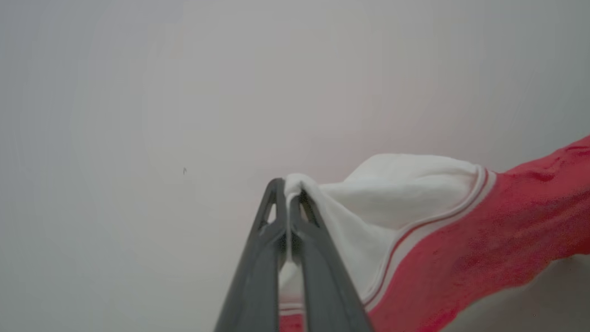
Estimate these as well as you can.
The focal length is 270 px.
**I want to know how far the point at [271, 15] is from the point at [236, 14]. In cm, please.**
roughly 4.4 cm

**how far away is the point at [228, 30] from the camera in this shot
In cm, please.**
roughly 33.4 cm

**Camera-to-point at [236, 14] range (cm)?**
roughly 33.3 cm

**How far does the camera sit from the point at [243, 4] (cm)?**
roughly 33.2 cm

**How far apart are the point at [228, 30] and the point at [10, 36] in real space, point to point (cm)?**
roughly 25.4 cm

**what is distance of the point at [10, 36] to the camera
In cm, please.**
roughly 28.7 cm

